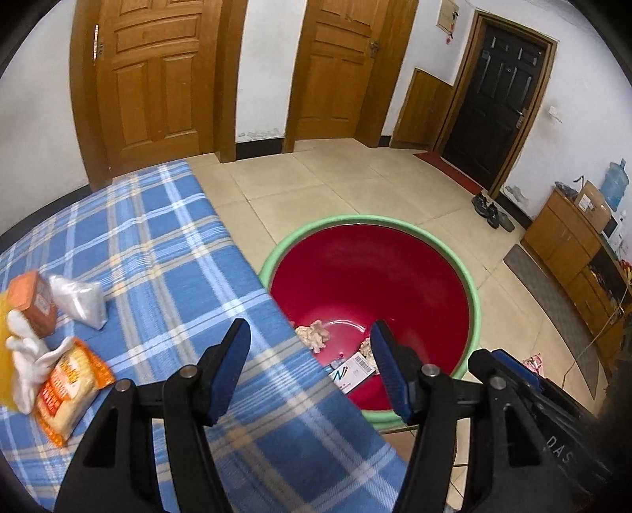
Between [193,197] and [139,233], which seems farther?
[193,197]

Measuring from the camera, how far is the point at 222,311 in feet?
0.563

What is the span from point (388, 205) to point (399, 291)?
3.683 feet

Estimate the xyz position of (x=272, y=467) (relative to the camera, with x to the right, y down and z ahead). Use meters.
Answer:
(-0.025, 0.125, 0.106)

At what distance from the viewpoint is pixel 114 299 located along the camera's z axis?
155 mm

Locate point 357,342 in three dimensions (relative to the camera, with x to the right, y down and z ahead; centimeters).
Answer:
(8.5, 15.7, 44.5)

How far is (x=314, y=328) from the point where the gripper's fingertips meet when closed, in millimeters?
301

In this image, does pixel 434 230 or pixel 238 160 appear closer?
pixel 434 230

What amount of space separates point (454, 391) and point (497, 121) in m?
2.854

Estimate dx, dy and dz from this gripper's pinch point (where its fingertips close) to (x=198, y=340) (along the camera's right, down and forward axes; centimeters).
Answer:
(-8.1, 2.2, 2.2)

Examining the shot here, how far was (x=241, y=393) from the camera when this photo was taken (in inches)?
5.33

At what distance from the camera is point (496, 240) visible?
4.601 feet

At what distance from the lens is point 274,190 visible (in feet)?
4.190

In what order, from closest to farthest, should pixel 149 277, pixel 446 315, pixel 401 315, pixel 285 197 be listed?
1. pixel 149 277
2. pixel 446 315
3. pixel 401 315
4. pixel 285 197

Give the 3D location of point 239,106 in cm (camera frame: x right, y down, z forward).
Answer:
(-43.9, -92.5, 118.8)

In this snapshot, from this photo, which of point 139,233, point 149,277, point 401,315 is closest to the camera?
point 149,277

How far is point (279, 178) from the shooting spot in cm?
136.9

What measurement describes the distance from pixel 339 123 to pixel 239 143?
0.996 meters

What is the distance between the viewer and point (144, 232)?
0.207 metres

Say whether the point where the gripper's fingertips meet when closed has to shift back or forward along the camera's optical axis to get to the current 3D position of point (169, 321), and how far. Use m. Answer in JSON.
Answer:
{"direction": "forward", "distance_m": 0.026}

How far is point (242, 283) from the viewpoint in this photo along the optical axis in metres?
0.191

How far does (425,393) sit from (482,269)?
1424 mm

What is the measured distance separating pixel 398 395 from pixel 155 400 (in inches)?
3.35

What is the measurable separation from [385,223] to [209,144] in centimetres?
160.9

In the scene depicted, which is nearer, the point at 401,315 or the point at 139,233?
the point at 139,233

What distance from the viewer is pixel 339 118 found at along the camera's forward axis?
6.108 feet

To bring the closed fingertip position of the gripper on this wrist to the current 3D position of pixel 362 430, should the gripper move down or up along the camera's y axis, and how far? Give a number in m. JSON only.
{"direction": "down", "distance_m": 0.077}
